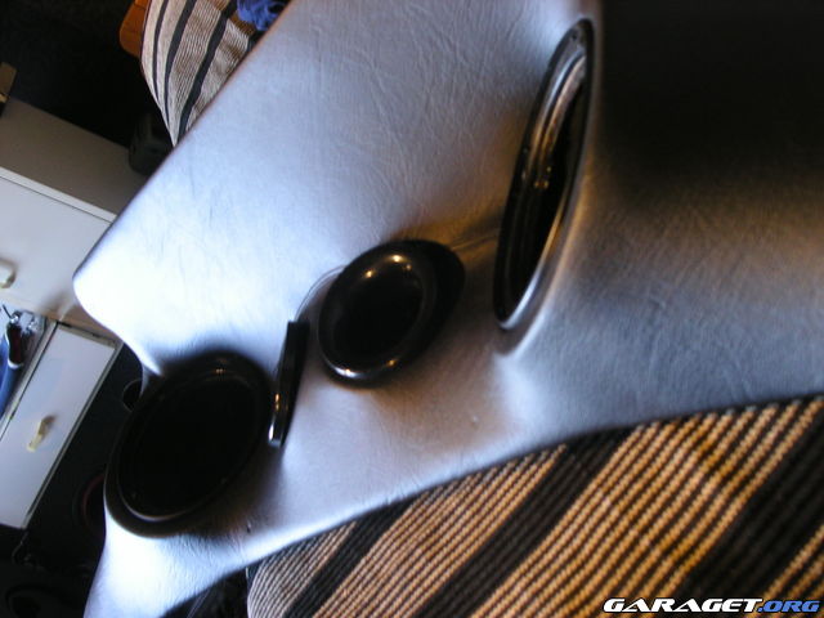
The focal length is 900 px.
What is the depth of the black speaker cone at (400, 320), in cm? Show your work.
Edges: (319, 309), (453, 309)
Actual size ≈ 8.1 cm
Size in the image = 453 - 319 = 134 px
Distance from the camera = focal length · actual size / size in the image = 900 · 8.1 / 134 = 54.4 cm
